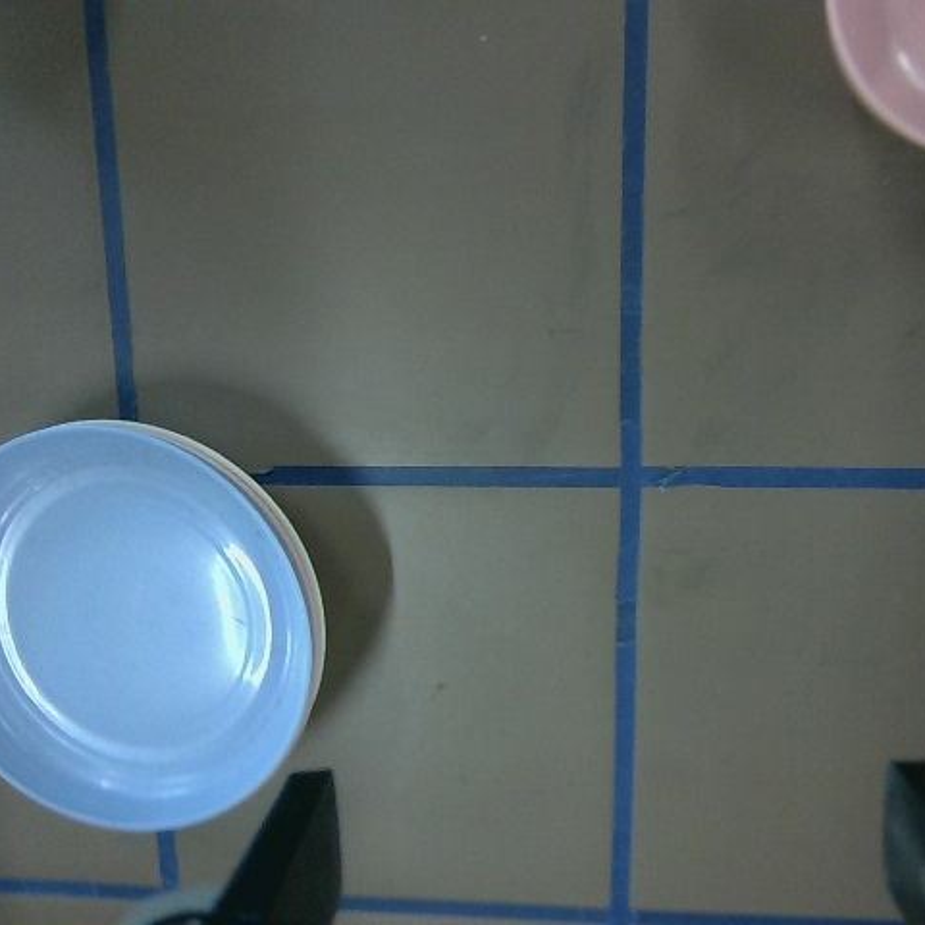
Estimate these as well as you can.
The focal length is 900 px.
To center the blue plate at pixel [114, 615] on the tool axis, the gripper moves 0.230 meters left and 0.053 meters down.
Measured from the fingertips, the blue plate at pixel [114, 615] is 0.376 meters away.
